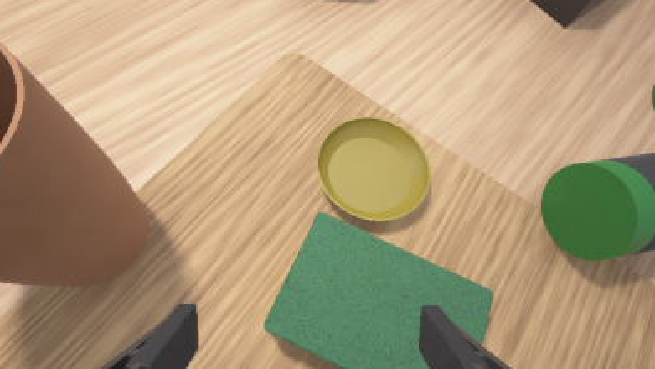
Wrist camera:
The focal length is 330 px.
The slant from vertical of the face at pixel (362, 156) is 90 degrees.
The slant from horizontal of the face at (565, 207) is 90 degrees.
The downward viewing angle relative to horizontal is 64 degrees.
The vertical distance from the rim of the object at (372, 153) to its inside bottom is 0.5 inches.
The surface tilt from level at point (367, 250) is 0 degrees.
